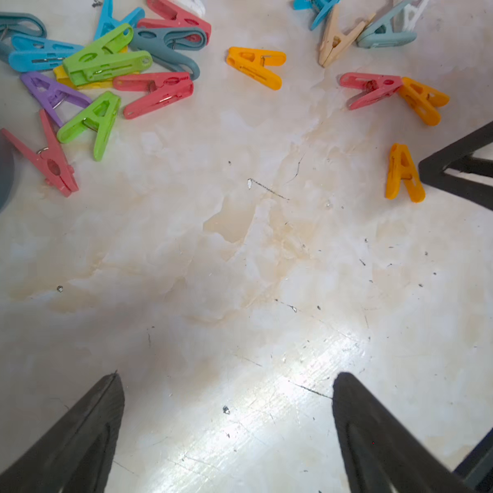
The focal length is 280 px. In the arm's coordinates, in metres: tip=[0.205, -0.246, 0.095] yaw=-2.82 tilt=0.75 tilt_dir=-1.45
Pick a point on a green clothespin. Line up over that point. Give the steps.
Green clothespin: at (95, 118)
Where the gripper would land: (198, 360)
Error right in the image ≈ -0.074 m
Error up in the image ≈ 0.146 m
Image right, in the arm's axes = (cos(yaw), sin(yaw)) = (cos(-2.82), sin(-2.82)) = (-0.949, -0.316)
Image up, in the arm's axes = (-sin(yaw), cos(yaw)) = (0.316, -0.949)
Move = error right · image right + error up · image up = -0.074 · (-0.949, -0.316) + 0.146 · (0.316, -0.949) = (0.116, -0.115) m
Target = tip + move = (0.205, -0.246) + (0.116, -0.115) = (0.321, -0.361) m
Distance to move = √(0.116² + (-0.115)²) = 0.163 m
Already lined up (within 0.02 m)? 0.163 ≥ 0.02, so no
